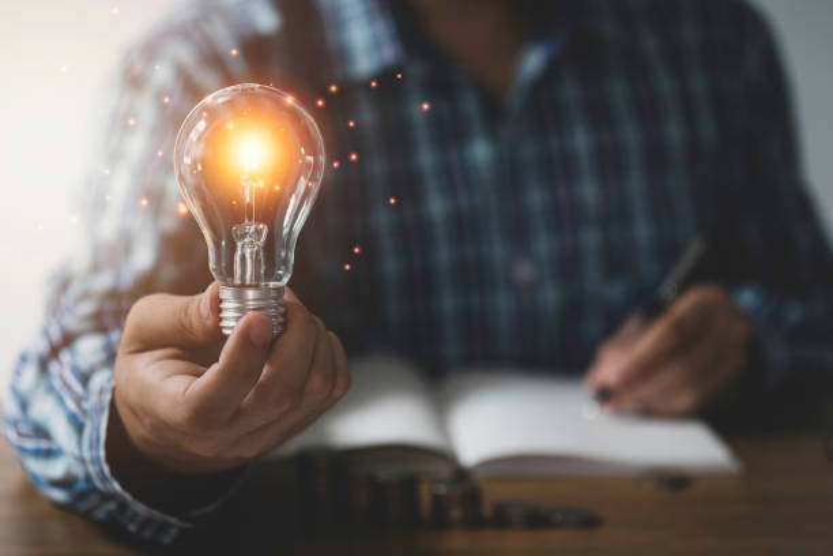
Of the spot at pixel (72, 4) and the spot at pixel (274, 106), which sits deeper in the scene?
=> the spot at pixel (72, 4)
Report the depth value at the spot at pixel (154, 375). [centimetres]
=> 40.6 centimetres
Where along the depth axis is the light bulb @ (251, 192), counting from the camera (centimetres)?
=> 41.9 centimetres
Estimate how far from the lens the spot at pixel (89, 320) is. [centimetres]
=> 46.5 centimetres
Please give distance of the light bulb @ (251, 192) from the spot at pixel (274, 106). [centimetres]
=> 3.8 centimetres
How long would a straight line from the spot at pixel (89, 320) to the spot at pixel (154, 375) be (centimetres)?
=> 7.4 centimetres
